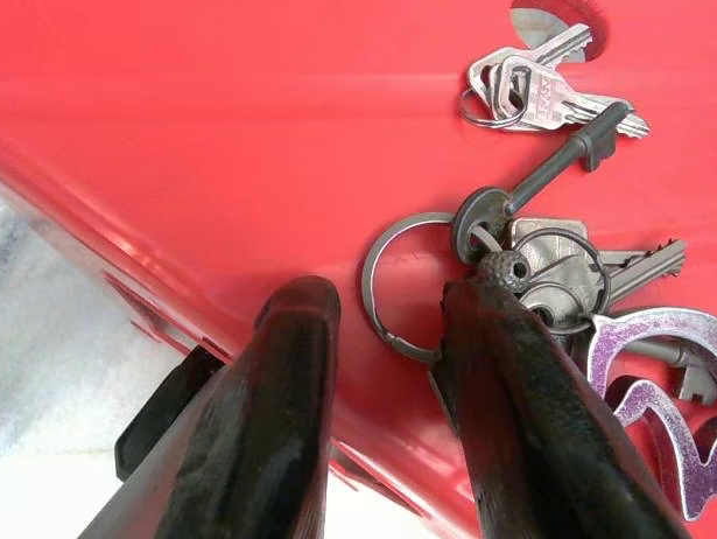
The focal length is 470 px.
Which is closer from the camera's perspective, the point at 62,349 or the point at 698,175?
the point at 698,175

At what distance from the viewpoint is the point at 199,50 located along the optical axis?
0.363 ft

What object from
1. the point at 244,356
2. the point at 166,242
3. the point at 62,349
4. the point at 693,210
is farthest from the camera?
the point at 62,349

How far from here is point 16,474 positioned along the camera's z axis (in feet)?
1.53

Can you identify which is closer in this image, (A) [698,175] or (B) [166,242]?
(B) [166,242]

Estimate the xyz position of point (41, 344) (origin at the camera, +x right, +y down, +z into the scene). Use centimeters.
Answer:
(-32.3, 7.6, 48.7)

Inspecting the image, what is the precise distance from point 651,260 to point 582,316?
0.03m

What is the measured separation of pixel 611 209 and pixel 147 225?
4.50 inches

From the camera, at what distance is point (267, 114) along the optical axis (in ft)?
0.36

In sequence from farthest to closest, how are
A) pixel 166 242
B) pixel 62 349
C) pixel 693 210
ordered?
pixel 62 349 → pixel 693 210 → pixel 166 242

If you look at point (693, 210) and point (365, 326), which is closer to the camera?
point (365, 326)

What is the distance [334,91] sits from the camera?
11.5cm

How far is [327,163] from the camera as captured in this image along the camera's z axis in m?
0.11

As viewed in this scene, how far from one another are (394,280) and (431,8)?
2.92 inches

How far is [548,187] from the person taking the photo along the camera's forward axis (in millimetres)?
122

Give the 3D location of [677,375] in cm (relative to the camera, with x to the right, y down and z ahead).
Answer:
(7.6, 2.5, 11.1)

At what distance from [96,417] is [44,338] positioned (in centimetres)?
9.6

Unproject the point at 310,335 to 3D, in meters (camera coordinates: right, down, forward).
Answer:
(-0.007, 0.010, 0.071)

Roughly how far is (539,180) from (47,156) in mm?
109

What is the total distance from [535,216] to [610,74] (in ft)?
0.18

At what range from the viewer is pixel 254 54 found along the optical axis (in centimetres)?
11.3

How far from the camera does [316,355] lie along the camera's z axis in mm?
69

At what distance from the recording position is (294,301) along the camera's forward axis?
8.0 centimetres
